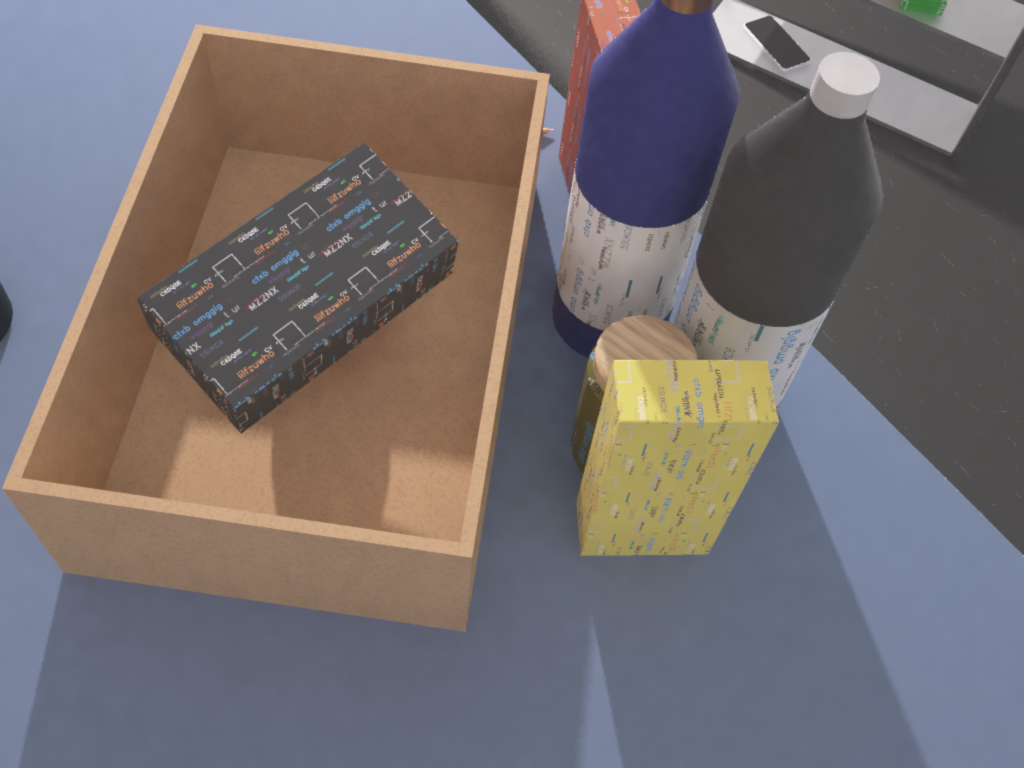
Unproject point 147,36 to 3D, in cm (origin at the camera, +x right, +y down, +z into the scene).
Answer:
(-31.8, -30.3, 97.1)

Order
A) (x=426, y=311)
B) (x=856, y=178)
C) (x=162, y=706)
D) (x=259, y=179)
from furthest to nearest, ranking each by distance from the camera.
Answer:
1. (x=259, y=179)
2. (x=426, y=311)
3. (x=162, y=706)
4. (x=856, y=178)

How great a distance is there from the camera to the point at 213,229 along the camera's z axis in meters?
0.860

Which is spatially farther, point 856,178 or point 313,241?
point 313,241

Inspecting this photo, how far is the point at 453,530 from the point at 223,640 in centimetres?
16.1

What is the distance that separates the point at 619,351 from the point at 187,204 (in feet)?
1.171

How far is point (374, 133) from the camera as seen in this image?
87.0 centimetres

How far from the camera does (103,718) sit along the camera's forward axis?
26.19 inches

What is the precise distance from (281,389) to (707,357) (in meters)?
0.267

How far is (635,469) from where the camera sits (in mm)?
635

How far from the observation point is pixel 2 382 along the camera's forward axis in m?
0.781

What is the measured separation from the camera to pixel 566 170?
904 mm

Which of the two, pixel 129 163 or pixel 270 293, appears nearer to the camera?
pixel 270 293

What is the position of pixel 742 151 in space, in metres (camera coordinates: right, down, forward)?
(0.125, -0.127, 0.606)

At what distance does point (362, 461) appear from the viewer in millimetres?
763

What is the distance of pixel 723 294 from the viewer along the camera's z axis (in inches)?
25.75

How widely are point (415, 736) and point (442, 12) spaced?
646mm
